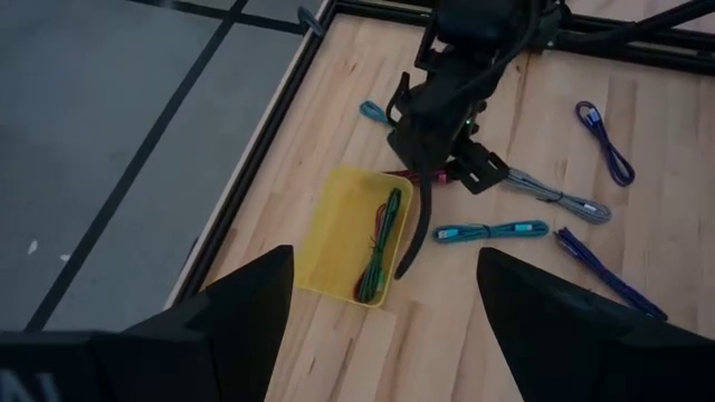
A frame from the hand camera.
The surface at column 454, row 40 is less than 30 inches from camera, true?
Yes.
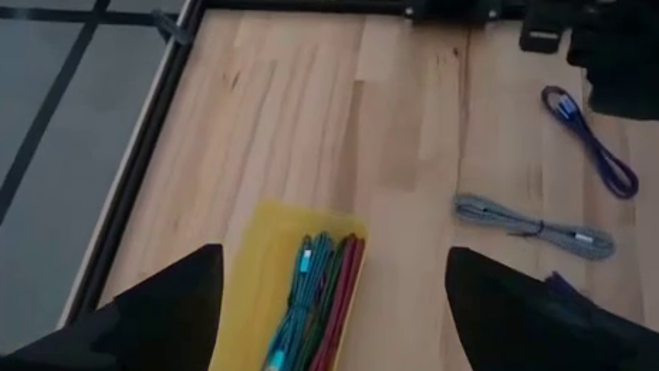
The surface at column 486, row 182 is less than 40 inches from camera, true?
Yes.
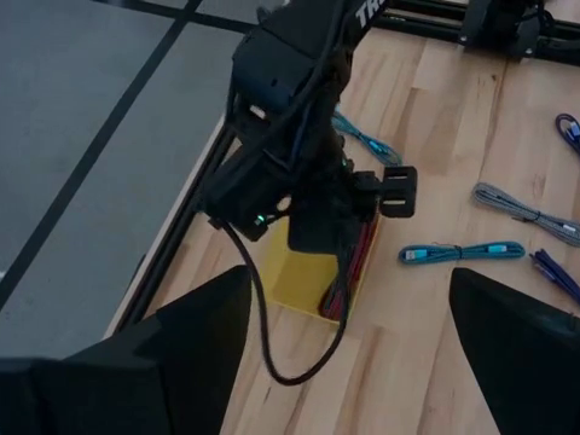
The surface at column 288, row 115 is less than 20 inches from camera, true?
Yes.
